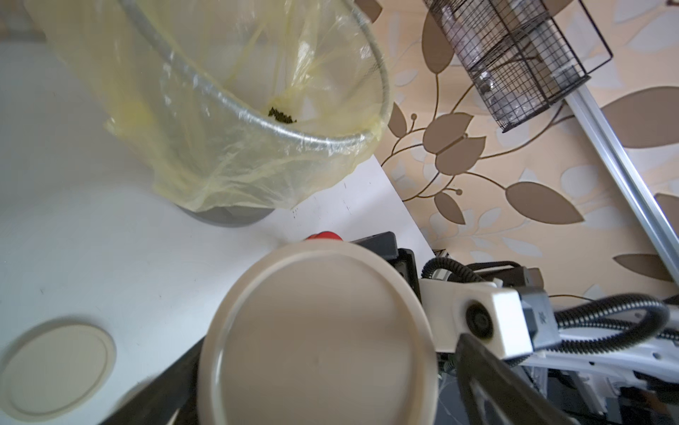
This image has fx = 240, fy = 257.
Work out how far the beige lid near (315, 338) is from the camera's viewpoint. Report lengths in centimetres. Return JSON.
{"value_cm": 8}

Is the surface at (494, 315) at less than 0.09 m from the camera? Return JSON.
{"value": false}

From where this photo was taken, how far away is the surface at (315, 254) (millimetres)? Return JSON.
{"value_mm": 81}

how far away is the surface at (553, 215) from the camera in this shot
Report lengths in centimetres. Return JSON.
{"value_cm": 54}

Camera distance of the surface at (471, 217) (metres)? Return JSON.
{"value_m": 0.66}

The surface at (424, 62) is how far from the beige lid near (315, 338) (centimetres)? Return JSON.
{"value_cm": 68}

